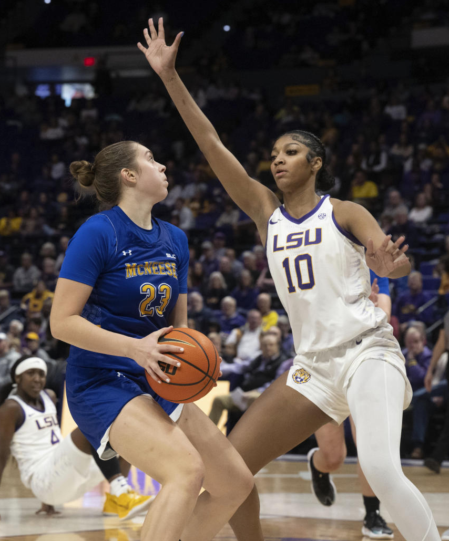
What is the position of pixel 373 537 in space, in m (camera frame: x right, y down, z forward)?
(0.97, 1.75, 5.41)

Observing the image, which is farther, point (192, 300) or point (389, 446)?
point (192, 300)

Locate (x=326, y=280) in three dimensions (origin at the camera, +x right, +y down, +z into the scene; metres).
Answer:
(0.46, 0.04, 3.70)

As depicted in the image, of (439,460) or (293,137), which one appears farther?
(439,460)

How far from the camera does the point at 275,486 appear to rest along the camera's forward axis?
7984mm

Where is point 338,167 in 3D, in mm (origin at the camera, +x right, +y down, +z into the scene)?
(2140, -1934, 15386)

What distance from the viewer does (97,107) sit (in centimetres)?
2047

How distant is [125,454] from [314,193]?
1641 mm

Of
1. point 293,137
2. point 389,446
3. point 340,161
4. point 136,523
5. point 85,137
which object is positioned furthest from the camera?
point 85,137

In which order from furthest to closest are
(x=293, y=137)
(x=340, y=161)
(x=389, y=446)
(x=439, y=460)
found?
1. (x=340, y=161)
2. (x=439, y=460)
3. (x=293, y=137)
4. (x=389, y=446)

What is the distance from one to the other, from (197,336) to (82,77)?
65.8 feet

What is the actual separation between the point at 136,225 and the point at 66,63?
19628mm

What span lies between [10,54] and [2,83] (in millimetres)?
841

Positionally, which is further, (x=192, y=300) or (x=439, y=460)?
(x=192, y=300)

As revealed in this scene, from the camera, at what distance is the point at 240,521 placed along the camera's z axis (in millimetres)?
3827

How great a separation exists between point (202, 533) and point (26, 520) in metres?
2.98

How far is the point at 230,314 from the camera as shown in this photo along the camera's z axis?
1183 cm

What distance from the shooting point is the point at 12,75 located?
2213 cm

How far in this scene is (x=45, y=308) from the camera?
12.2m

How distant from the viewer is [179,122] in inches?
743

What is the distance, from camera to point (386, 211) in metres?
13.5

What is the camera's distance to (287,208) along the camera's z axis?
4.01 meters

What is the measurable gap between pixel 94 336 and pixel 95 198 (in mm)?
964
